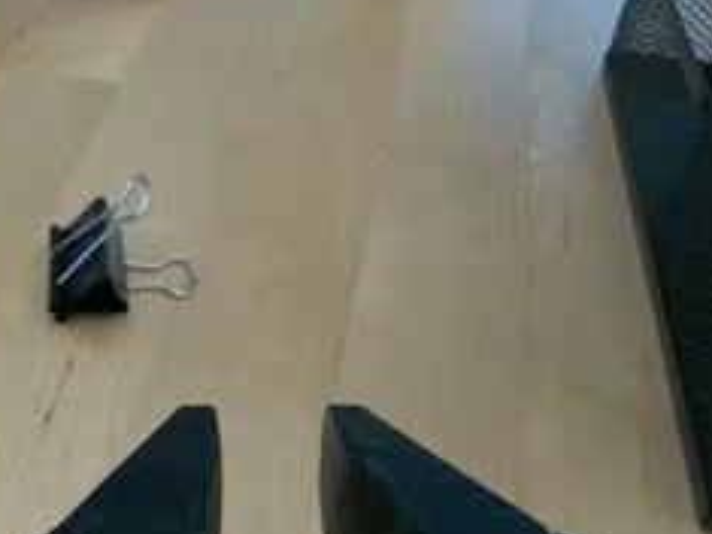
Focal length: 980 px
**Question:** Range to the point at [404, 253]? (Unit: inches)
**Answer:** 12.1in.

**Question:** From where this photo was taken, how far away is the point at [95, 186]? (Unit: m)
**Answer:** 0.307m.

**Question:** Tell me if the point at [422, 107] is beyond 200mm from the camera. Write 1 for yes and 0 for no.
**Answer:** 1

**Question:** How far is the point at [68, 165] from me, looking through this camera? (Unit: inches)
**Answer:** 12.3in.

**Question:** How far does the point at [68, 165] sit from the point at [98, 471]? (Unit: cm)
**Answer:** 12.3cm.

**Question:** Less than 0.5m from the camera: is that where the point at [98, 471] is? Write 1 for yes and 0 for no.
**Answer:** 1

